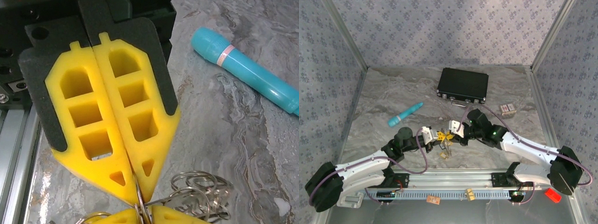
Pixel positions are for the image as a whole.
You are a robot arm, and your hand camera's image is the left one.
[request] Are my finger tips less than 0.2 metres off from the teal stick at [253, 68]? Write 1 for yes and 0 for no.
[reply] 0
